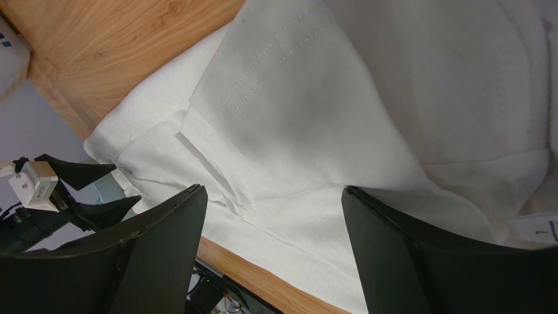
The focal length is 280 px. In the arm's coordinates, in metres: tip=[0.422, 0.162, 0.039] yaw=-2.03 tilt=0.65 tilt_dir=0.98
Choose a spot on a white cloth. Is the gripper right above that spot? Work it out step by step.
White cloth: pixel (378, 95)
Spot straight below the gripper: (292, 168)
Gap right in the picture ~ 0.034 m
Gap up in the picture ~ 0.060 m
Picture right, in the arm's axes = (cos(yaw), sin(yaw)) = (cos(-2.03), sin(-2.03)) = (-0.443, -0.896)
Picture up, in the arm's axes = (-sin(yaw), cos(yaw)) = (0.896, -0.443)
Move = gap right * picture right + gap up * picture up = 0.034 * (-0.443, -0.896) + 0.060 * (0.896, -0.443) = (0.039, -0.057) m
New position = tip + move = (0.422, 0.162) + (0.039, -0.057) = (0.461, 0.105) m
Distance to move = sqrt(0.039**2 + (-0.057)**2) = 0.069 m
Lined up (within 0.02 m)? 0.069 >= 0.02, so no
